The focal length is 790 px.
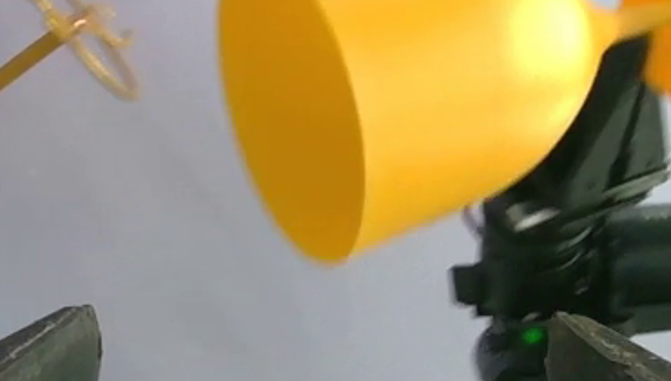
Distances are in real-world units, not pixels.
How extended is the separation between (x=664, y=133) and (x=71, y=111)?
56.1 cm

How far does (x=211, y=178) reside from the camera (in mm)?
755

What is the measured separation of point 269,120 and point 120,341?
2.100ft

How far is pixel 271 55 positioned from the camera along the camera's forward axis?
20.0cm

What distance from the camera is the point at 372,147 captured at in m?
0.179

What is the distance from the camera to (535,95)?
0.206 m

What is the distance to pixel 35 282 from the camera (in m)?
0.774

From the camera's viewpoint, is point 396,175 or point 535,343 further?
point 535,343

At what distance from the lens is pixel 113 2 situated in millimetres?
726

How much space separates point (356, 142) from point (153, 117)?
1.955ft

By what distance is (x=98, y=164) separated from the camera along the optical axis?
75.3 cm

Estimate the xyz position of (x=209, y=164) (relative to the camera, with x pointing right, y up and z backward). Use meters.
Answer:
(-0.121, 0.024, -0.753)

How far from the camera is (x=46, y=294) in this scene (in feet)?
2.548

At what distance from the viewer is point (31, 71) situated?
2.414 ft

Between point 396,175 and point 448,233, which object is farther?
point 448,233

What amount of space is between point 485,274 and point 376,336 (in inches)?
13.95

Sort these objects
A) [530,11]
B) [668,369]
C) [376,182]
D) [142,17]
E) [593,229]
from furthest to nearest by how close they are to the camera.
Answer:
[142,17]
[593,229]
[530,11]
[376,182]
[668,369]

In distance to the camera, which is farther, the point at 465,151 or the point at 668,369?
the point at 465,151

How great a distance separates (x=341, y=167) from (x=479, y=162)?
0.039 meters

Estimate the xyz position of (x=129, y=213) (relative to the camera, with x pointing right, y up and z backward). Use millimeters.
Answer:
(-201, -23, -762)

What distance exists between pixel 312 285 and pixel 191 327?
131mm

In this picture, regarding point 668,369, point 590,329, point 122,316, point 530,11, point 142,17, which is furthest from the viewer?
point 122,316

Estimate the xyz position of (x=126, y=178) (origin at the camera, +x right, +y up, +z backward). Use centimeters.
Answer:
(-20.2, 1.1, -75.5)
